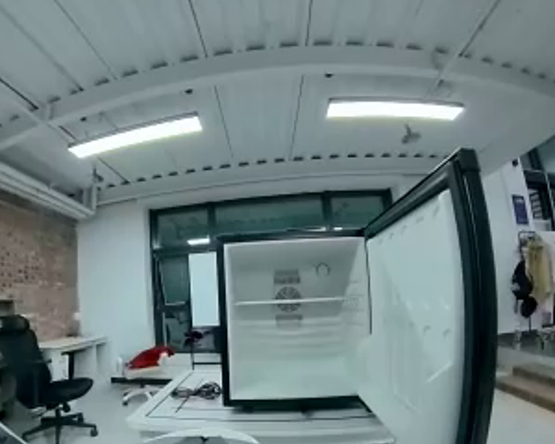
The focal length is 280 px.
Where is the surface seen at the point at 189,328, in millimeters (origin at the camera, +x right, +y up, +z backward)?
(-1122, -1371, -3330)

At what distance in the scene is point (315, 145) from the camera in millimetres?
3636

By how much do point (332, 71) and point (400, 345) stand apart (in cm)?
213.4

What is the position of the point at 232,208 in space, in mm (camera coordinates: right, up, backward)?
(-645, 212, -4093)

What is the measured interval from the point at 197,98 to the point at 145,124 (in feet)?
1.919

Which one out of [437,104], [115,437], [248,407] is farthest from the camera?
[437,104]

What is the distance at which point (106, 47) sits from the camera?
1.712 meters

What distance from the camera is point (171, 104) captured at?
2492 millimetres

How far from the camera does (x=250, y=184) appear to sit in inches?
155.77

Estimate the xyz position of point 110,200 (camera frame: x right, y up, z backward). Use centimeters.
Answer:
(-244.9, 42.1, -376.1)

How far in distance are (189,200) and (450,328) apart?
3988 mm

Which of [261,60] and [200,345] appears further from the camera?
[200,345]

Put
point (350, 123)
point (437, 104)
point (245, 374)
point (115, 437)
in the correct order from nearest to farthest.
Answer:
point (245, 374)
point (115, 437)
point (437, 104)
point (350, 123)

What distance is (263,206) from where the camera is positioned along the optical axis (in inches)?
162.19

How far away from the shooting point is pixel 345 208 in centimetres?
417.2

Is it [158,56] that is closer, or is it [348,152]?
[158,56]

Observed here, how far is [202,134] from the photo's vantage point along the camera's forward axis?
10.081 ft

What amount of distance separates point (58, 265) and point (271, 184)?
3222 mm

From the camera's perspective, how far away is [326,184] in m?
4.098

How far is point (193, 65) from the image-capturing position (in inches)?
80.70

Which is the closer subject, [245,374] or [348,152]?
[245,374]

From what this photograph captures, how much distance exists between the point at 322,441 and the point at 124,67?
8.509ft

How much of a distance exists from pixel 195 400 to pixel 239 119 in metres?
2.738
